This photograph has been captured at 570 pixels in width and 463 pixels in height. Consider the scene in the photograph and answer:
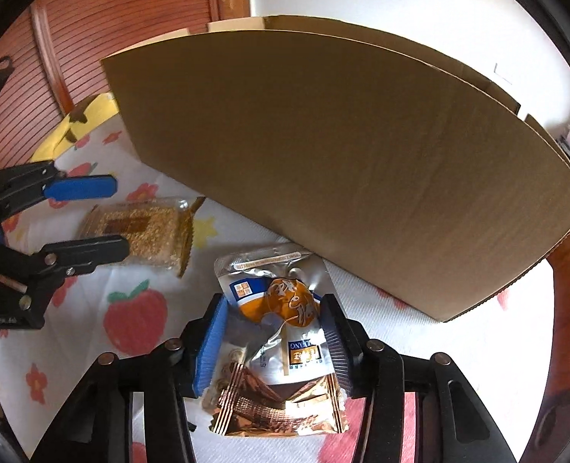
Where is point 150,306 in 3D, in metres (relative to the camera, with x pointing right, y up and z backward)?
(-0.082, -0.045, -0.122)

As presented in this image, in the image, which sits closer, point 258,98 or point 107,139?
point 258,98

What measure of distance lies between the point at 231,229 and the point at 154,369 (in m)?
0.11

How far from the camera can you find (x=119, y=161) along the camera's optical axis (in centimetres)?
21.2

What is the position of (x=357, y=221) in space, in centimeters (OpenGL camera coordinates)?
(3.0, 0.4, -9.4)

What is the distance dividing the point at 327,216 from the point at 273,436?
0.11m

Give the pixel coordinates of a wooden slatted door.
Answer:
(88, 43)

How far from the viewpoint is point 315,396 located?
0.09 m

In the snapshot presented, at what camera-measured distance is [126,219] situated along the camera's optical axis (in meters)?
0.14

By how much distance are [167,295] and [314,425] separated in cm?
11.1

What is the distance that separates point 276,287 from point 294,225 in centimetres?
3.4

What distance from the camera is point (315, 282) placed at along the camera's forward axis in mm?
131

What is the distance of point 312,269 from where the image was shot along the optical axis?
5.31 inches

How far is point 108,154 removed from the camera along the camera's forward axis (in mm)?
223

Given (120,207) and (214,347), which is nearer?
(214,347)

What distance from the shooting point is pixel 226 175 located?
0.12 metres

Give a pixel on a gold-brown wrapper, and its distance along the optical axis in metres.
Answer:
(276,407), 0.089 metres

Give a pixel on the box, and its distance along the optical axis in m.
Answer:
(356,170), 0.074 m

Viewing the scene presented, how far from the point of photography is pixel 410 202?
70mm

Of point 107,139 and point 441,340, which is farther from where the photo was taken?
point 107,139
